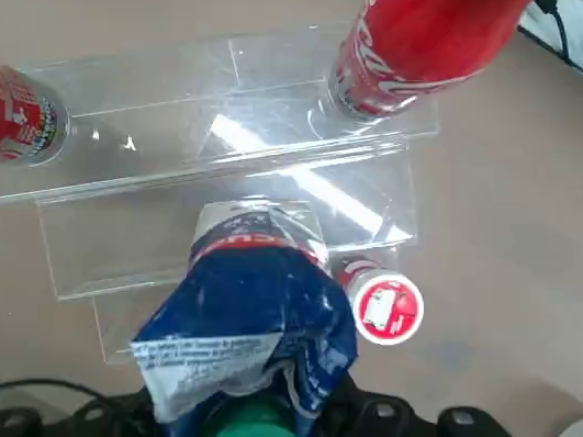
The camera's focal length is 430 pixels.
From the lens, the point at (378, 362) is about 17.3 inches away.
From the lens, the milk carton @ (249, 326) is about 3.8 inches away.
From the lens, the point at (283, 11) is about 15.6 inches away.
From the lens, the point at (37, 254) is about 15.9 inches away.
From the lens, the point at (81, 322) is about 16.3 inches away.
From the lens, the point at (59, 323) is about 16.2 inches away.
